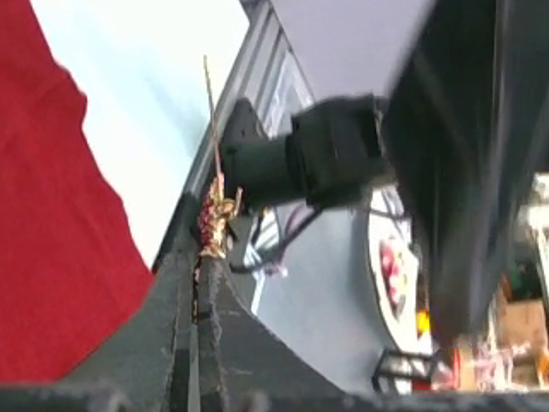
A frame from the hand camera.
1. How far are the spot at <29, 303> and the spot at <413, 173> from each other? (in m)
0.258m.
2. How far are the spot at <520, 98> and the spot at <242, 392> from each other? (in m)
0.091m.
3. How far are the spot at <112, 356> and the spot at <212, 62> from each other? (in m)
0.592m.
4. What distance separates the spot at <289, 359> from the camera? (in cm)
8.9cm.
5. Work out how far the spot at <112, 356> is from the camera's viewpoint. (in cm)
8.8cm.
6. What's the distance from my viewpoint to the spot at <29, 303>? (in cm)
35.2cm.
